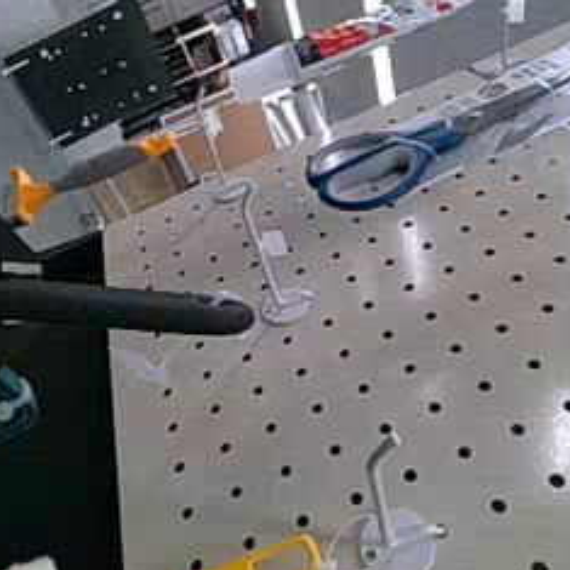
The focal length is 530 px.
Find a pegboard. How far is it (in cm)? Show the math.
Location: (90, 73)
Edge pixels: (31, 105), (155, 43)
Apparent size = √((155 - 31)² + (105 - 43)²) = 139 px
True size ≈ 116.7 cm
Distance from the camera = focal length · true size / apparent size = 530 · 116.7 / 139 = 445.0 cm
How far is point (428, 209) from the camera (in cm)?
39.2
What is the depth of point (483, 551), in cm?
22.6
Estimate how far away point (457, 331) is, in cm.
31.0
